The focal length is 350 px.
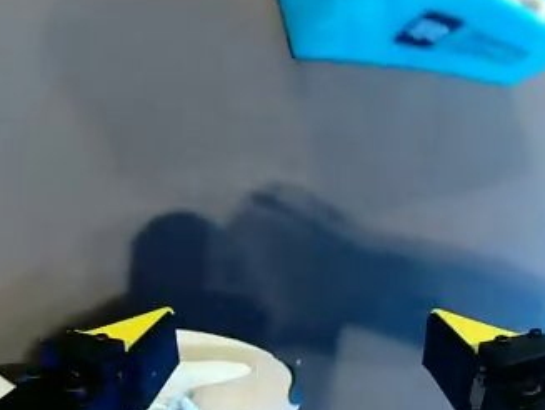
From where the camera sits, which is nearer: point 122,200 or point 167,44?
point 122,200

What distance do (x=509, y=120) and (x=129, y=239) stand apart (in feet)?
1.576

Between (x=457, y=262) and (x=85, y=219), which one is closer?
(x=85, y=219)

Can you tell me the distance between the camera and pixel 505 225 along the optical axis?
14.14 inches

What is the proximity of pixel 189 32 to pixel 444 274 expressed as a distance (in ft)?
1.054

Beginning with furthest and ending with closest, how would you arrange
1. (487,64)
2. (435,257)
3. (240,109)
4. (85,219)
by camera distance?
(487,64) → (435,257) → (240,109) → (85,219)

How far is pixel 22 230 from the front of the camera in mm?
197

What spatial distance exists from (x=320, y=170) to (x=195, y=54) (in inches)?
5.48

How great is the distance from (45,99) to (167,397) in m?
0.215

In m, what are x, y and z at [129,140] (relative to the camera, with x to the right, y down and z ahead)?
(-0.102, -0.044, 0.232)

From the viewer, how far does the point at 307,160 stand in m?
0.278

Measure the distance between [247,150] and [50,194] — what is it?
0.149 m

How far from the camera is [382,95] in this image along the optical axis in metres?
0.318

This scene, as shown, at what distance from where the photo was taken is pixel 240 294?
0.244 m

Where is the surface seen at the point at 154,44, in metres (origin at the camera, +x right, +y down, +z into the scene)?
(-0.096, -0.126, 0.247)

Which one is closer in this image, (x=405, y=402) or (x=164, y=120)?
(x=164, y=120)

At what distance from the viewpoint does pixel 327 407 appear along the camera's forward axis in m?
0.250

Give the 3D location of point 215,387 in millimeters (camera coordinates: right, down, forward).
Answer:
(-32, 97, 169)

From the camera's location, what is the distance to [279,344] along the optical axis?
9.71 inches

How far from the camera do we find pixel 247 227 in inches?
9.96

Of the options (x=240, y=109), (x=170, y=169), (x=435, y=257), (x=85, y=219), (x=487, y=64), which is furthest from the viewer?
(x=487, y=64)

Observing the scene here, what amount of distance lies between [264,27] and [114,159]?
172 millimetres

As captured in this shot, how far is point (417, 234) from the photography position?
306mm
